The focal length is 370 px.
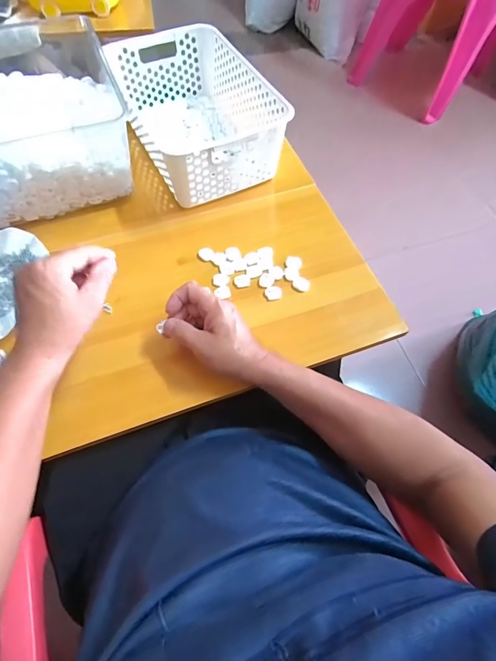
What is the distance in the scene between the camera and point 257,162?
560 mm

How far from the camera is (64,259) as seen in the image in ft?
1.138

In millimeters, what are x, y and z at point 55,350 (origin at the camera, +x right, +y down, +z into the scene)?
(-176, 19, 333)

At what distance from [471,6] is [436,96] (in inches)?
10.04

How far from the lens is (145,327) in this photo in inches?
19.10

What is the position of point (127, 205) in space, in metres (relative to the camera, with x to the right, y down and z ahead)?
(-0.190, -0.197, 0.577)

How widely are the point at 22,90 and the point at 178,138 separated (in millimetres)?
241

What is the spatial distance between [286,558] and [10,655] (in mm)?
272

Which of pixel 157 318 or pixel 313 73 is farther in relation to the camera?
pixel 313 73

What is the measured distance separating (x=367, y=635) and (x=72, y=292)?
34.0 centimetres

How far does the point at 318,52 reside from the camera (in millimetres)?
1739

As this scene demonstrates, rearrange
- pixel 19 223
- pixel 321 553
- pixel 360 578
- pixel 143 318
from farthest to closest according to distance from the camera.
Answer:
pixel 19 223 > pixel 143 318 > pixel 321 553 > pixel 360 578

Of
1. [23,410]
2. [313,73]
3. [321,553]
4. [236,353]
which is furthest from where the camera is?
[313,73]

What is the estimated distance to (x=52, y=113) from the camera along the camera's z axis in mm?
520

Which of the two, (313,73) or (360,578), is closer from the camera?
(360,578)

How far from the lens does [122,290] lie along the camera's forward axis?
51.0 centimetres

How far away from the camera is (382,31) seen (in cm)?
150.3

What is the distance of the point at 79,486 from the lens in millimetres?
423

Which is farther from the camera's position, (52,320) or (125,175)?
(125,175)

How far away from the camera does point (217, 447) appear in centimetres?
40.3

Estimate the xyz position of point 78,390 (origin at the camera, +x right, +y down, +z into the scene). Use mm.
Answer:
(-198, 70, 427)

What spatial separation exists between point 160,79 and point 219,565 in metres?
0.762

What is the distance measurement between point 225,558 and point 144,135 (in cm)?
67.1
